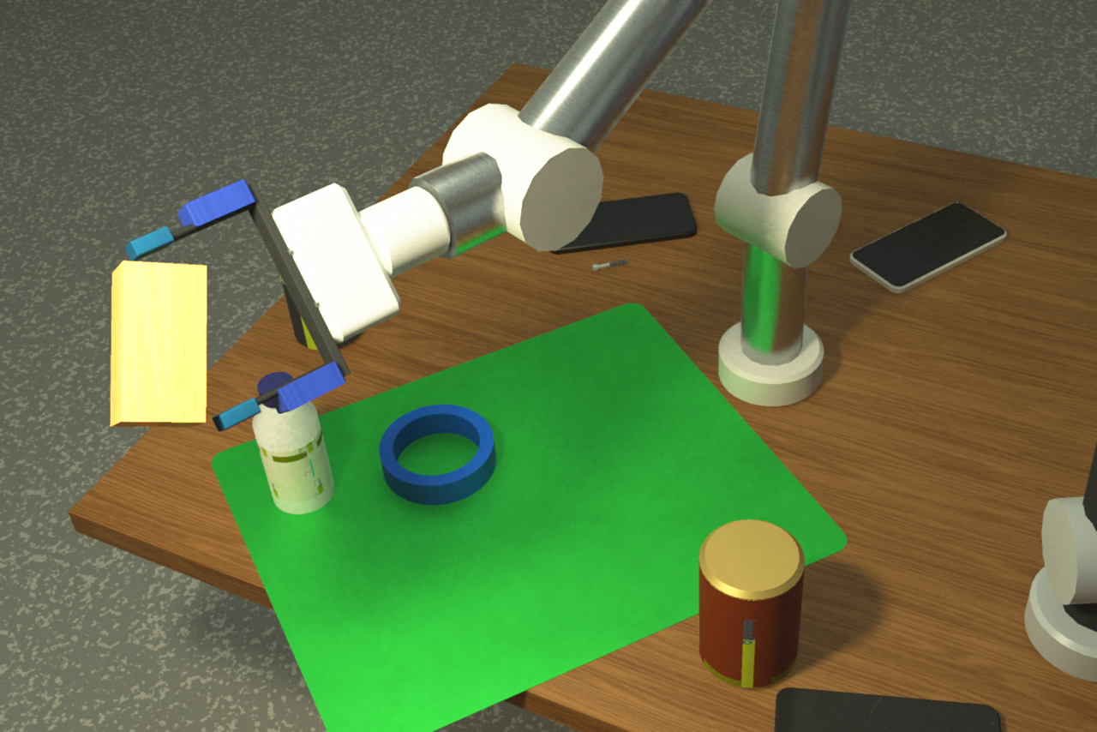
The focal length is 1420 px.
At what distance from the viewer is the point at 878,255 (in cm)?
141.1

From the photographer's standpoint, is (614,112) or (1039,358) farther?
(1039,358)

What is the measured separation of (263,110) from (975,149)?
4.626ft

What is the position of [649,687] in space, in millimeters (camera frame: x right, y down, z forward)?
(75, 239, 1055)

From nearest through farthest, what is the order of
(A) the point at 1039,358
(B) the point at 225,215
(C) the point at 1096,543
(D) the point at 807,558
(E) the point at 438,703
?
(B) the point at 225,215, (C) the point at 1096,543, (E) the point at 438,703, (D) the point at 807,558, (A) the point at 1039,358

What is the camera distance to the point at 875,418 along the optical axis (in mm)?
1251

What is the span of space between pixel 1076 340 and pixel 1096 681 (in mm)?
389

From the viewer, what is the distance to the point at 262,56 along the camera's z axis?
3.086 m

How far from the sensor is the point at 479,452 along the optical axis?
1218mm

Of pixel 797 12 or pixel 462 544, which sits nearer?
pixel 797 12

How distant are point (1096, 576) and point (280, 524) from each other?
64.5 cm

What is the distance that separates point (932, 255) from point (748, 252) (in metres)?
0.297

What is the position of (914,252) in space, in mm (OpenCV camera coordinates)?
(363, -113, 1411)

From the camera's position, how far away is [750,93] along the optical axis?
2.835 meters

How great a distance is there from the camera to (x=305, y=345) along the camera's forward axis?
1.366 meters

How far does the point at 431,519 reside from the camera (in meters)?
1.196

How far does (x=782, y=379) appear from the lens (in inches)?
49.13
